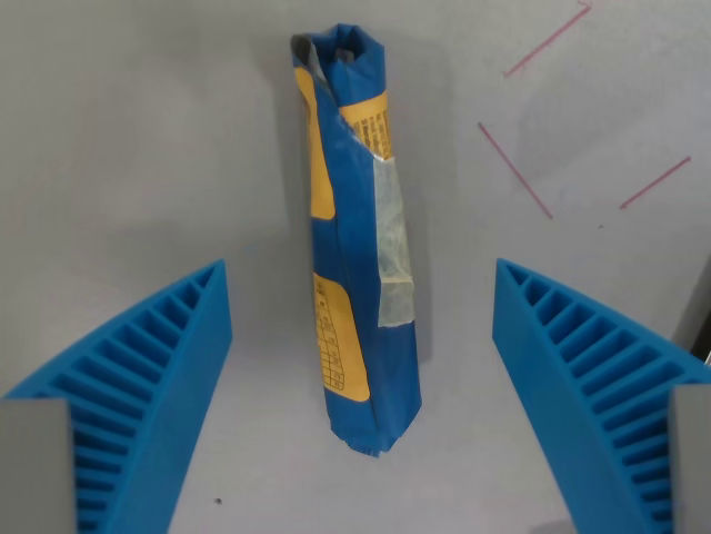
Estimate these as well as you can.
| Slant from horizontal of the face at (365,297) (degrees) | 18 |
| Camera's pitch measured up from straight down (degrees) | 23 |
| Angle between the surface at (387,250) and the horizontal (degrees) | 27 |
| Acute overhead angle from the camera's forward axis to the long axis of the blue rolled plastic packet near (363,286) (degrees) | 5 |
